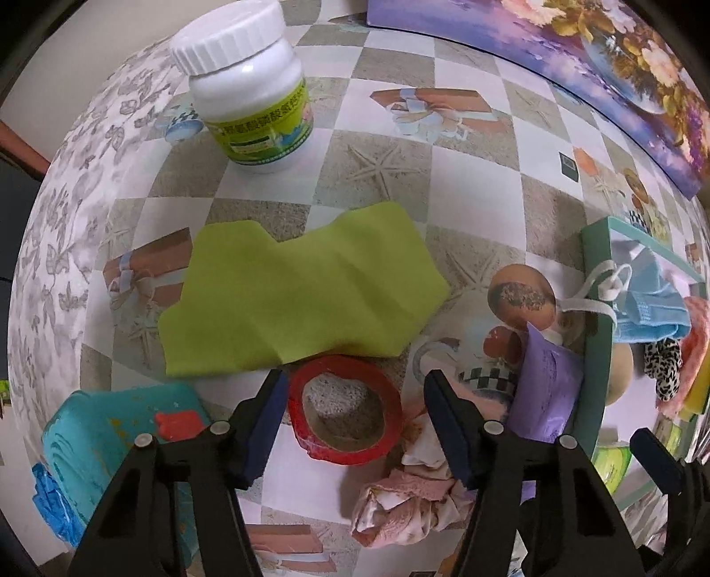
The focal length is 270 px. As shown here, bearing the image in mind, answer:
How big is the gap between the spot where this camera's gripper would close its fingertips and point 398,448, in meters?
0.050

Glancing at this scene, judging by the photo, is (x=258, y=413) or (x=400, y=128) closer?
(x=258, y=413)

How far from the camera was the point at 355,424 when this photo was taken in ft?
0.441

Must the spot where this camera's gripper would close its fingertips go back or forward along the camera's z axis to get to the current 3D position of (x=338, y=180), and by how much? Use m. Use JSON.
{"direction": "forward", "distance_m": 0.019}

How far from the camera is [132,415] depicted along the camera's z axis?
7.9 cm

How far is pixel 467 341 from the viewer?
0.138 m

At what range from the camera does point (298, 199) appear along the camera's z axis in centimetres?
14.9

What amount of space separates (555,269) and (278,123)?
0.184 metres

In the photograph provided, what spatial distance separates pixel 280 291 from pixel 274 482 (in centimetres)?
11.2

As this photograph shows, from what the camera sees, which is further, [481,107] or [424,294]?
[481,107]

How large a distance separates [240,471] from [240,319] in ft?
0.295

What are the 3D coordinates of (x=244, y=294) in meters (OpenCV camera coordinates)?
(-0.059, -0.005, 0.139)

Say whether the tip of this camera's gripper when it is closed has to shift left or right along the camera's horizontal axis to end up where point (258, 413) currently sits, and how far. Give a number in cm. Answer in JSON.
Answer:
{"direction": "left", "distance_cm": 3.3}

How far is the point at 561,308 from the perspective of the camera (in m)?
0.139

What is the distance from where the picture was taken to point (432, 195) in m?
0.148

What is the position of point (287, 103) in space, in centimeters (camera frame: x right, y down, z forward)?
(-3.2, -9.6, 10.2)

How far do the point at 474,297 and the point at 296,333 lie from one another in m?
0.097

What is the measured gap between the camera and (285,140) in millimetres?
124

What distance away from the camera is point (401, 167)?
15.0cm

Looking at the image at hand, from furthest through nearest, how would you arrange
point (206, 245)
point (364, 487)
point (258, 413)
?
point (206, 245)
point (364, 487)
point (258, 413)

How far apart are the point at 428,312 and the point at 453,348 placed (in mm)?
25

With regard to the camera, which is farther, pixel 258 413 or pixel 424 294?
pixel 424 294

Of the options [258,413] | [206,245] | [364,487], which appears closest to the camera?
[258,413]

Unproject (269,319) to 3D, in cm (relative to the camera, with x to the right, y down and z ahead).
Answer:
(-4.3, 0.8, 13.5)

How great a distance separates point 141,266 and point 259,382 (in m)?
0.118

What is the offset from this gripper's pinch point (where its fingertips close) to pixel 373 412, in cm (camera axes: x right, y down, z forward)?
(1.1, 2.2, 0.4)

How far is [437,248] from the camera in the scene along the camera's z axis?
0.473 ft
